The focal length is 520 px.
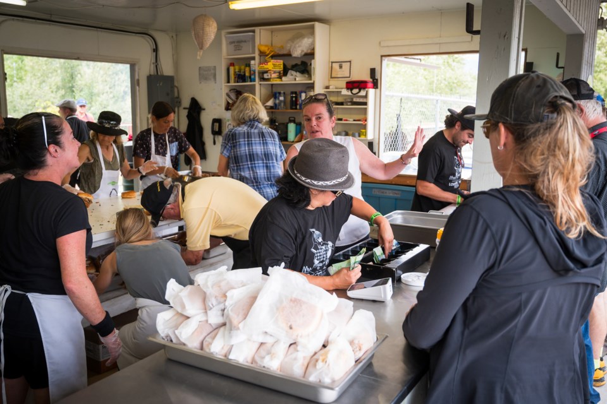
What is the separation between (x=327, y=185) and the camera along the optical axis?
210 centimetres

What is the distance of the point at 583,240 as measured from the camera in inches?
52.1

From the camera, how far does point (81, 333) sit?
226 centimetres

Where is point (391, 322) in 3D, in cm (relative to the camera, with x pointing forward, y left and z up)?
(182, -31, -43)

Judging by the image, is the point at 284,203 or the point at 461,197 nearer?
the point at 284,203

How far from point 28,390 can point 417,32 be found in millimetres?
5883

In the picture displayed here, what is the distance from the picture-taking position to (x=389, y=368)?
1492 millimetres

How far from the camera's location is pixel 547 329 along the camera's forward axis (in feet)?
4.29

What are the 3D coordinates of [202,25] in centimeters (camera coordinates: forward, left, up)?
(555, 109, 190)

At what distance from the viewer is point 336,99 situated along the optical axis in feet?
23.9

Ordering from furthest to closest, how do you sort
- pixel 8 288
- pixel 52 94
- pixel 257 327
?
pixel 52 94 > pixel 8 288 > pixel 257 327

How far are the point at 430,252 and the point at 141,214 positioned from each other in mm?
1525

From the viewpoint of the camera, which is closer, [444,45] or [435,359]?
[435,359]

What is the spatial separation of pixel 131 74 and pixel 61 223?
706cm

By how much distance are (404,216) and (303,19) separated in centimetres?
466

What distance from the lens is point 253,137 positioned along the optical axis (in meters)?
4.25

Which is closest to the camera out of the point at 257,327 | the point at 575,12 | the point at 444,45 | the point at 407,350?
the point at 257,327

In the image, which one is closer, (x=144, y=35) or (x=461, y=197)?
(x=461, y=197)

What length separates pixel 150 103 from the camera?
28.0ft

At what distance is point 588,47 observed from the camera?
575 cm

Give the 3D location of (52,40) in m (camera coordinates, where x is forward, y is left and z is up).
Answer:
(7.25, 3.52, 2.27)

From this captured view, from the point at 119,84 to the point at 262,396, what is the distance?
8213 millimetres

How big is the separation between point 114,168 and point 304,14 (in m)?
3.47
